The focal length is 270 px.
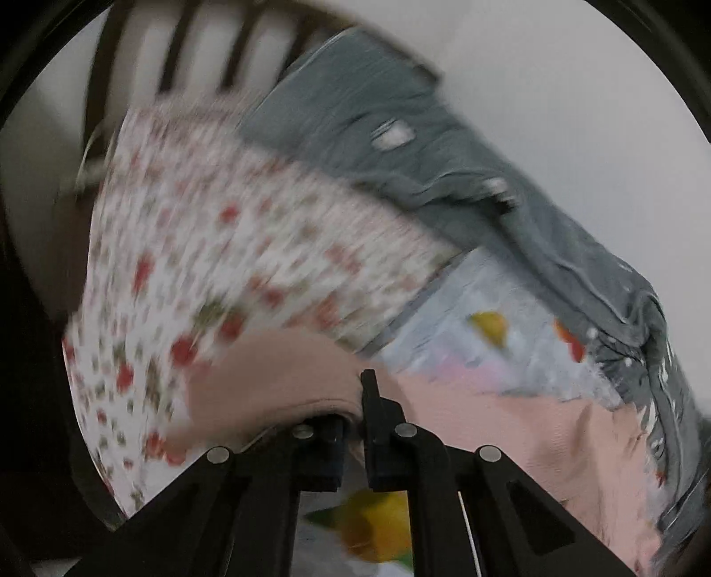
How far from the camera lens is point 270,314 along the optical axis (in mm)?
165

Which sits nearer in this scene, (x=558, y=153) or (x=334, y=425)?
(x=334, y=425)

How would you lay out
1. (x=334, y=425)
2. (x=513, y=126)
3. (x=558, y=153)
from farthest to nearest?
1. (x=513, y=126)
2. (x=558, y=153)
3. (x=334, y=425)

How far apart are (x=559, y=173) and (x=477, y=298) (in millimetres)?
687

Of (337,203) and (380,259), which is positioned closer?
(380,259)

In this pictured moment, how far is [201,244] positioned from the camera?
17.7 cm

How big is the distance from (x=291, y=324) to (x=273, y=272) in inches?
1.79

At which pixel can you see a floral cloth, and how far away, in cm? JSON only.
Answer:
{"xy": [200, 249], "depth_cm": 17.4}

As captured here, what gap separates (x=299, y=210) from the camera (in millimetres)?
254

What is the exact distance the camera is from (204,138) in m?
0.28

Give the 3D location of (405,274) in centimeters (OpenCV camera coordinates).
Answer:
(5.1, -3.2, 25.4)

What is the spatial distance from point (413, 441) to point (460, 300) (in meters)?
0.22

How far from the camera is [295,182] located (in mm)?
291

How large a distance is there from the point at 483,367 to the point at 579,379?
209 mm

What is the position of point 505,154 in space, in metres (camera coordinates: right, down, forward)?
(0.489, -0.489, 0.661)

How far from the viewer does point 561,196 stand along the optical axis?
23.11 inches

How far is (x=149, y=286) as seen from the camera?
147mm

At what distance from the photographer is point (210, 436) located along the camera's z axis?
0.10m
